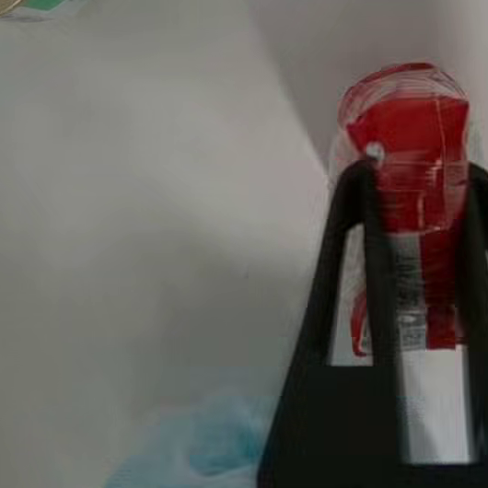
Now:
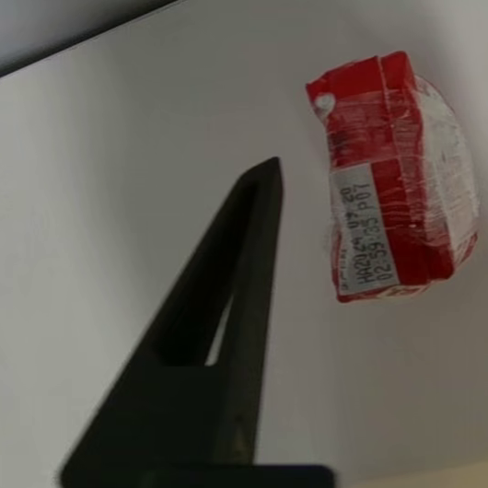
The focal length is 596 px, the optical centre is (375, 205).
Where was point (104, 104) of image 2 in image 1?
out of view
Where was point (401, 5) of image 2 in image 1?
out of view
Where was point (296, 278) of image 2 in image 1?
out of view
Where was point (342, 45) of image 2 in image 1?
out of view
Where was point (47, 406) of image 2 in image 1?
out of view
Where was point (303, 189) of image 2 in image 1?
out of view
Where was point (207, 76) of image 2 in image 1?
out of view
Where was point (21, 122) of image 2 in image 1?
out of view
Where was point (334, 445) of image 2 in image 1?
out of view
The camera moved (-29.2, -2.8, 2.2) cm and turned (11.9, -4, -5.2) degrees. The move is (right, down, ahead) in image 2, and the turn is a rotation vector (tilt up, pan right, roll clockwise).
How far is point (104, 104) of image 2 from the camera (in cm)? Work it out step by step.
Match in image 1: out of view, so can't triangulate
Depth by eye ≈ 22.6 cm
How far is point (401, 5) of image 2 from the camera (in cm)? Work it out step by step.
Match in image 1: out of view, so can't triangulate
Depth by eye ≈ 21.2 cm
